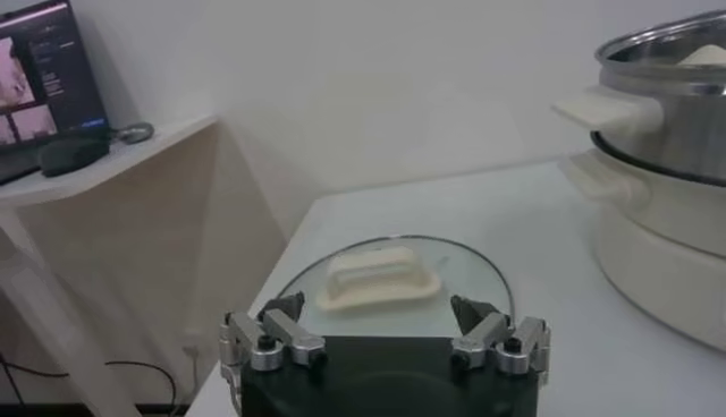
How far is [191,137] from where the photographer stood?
2.521ft

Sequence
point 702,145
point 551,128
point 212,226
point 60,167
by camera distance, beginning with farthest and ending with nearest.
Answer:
point 212,226 → point 551,128 → point 60,167 → point 702,145

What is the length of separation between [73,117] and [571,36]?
0.912 meters

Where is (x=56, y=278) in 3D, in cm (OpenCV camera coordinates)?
(-86.2, 19.0, 103.0)

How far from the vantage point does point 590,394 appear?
0.282 metres

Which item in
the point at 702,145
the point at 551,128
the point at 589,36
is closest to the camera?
the point at 702,145

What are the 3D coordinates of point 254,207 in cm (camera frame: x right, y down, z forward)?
(-24.2, -0.5, 81.8)

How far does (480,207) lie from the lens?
57.0 cm

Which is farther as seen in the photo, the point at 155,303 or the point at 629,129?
the point at 155,303

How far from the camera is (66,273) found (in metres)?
1.014

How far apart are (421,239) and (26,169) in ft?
2.028

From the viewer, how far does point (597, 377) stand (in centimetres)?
29.2

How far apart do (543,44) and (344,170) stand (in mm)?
406

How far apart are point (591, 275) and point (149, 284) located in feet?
3.307

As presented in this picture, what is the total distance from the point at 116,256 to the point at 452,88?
912 millimetres

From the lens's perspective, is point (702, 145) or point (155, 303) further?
point (155, 303)

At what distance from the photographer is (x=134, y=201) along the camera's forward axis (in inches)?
34.12

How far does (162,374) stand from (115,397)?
5.10 inches

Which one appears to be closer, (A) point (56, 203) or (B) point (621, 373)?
(B) point (621, 373)

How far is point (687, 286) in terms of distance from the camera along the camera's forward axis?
27.9 centimetres

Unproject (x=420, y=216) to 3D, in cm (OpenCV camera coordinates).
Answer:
(8.7, 1.1, 58.8)

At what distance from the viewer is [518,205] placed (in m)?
0.551

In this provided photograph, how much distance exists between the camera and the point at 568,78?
60.8cm
